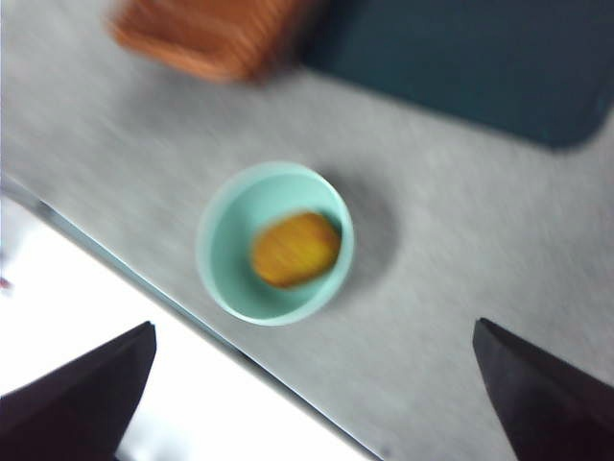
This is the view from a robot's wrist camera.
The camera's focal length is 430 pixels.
Is the robot's tool lined up with the golden fruit seen at (295, 248), allowing 2.8 cm of error? Write 1 for yes and 0 for no. -> 0
Need the left-right offset of the bowl seen at (223, 241) wrt the fingertips. Measure in cm. Tell me briefly. -> Looks like 7.3 cm to the left.
Determine if the end effector, advanced 10 cm along its pointing direction, would still be short of the bowl seen at (223, 241). Write 1 for yes and 0 for no. -> 1
Compute the distance along the gripper's forward axis from the finger tips to the golden fruit seen at (295, 248). Measure in cm. Tell me briefly. -> Approximately 18.6 cm.
